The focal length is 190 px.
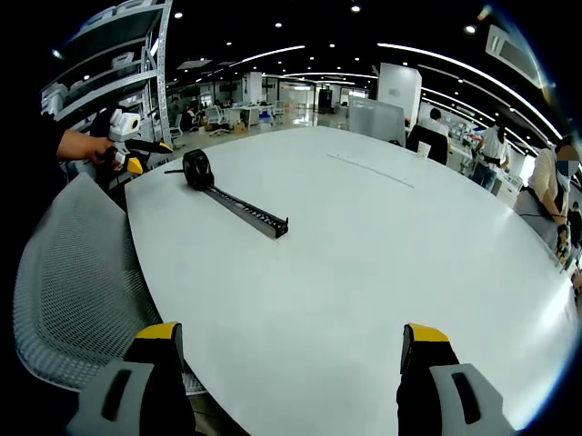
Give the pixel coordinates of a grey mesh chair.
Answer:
(67,301)

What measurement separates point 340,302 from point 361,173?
1.145 feet

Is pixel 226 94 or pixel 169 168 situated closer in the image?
pixel 169 168

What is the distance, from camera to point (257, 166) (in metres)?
0.444

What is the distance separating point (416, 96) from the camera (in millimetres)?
2369

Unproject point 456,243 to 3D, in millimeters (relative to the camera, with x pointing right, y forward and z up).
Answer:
(297, 254, -24)

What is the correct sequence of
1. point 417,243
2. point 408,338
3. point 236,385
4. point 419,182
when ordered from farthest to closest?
1. point 419,182
2. point 417,243
3. point 236,385
4. point 408,338

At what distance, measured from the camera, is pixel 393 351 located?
5.60 inches

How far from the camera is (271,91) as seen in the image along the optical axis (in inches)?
183.83

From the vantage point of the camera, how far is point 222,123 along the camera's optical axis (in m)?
3.708

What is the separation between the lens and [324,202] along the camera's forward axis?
32.8 centimetres

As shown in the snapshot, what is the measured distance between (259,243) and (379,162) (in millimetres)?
463

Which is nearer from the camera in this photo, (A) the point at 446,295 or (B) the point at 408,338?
(B) the point at 408,338

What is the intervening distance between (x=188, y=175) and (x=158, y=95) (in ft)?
3.019

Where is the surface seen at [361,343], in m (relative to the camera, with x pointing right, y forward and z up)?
(0.066, 0.152, -0.108)

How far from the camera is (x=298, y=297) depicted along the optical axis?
19.3cm

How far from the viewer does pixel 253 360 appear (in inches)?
5.52

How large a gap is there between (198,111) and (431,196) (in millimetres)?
5742
